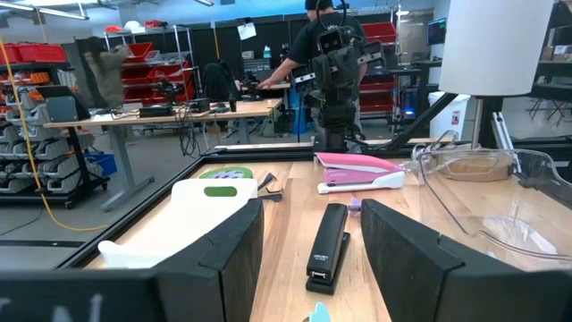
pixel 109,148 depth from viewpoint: 3.6 m
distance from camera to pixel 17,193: 2.8 m
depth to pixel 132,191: 2.9 m
